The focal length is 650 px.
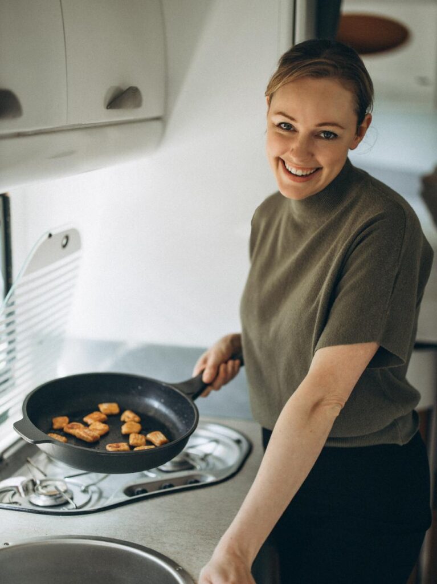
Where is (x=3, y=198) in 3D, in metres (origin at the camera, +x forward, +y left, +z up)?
(1.48, 0.49, 0.21)

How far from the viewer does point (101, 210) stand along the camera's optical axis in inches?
61.6

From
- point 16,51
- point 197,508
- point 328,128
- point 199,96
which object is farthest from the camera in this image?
point 199,96

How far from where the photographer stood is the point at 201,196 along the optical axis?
151cm

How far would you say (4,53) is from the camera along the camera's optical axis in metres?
0.76

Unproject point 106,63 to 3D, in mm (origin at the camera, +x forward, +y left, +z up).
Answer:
(1039, 179, 366)

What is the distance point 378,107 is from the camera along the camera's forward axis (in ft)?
5.91

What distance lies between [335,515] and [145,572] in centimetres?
33

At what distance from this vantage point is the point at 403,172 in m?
1.79

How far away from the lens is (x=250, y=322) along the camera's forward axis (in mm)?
1199

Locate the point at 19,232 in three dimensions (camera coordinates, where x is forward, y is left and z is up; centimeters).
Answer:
(154, 47, 14)

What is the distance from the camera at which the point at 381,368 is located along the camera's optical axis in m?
1.01

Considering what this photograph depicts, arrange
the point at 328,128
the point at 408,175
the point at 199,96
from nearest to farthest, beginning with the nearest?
the point at 328,128 < the point at 199,96 < the point at 408,175

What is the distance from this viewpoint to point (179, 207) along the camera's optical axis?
5.02ft

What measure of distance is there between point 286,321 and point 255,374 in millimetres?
165

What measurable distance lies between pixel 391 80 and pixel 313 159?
1.60 meters

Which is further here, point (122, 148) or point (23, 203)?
point (23, 203)

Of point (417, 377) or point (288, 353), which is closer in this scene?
point (288, 353)

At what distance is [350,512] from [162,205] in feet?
2.67

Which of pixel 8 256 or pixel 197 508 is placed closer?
pixel 197 508

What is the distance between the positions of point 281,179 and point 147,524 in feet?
2.05

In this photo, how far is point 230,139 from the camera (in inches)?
57.3

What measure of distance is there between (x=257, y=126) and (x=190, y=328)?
0.51m
